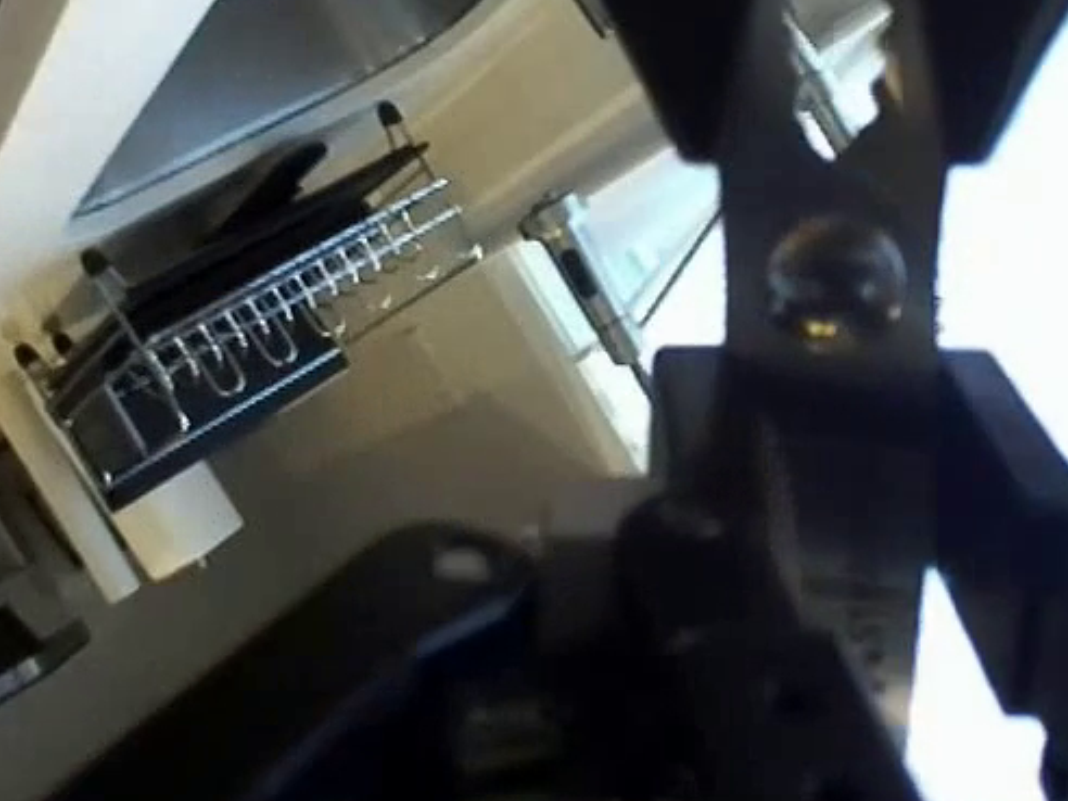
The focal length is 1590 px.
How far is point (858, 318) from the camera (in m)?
0.15
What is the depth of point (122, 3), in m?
0.70
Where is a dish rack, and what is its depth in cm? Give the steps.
Pixel: (159, 389)
Opposite edges: (50, 415), (437, 174)
Size in the image = sqrt((437 - 50)^2 + (415 - 174)^2) = 456 px
True size ≈ 44.3 cm
Distance = focal length * true size / size in the image = 1590 * 44.3 / 456 = 154.5 cm
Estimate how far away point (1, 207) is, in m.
0.94
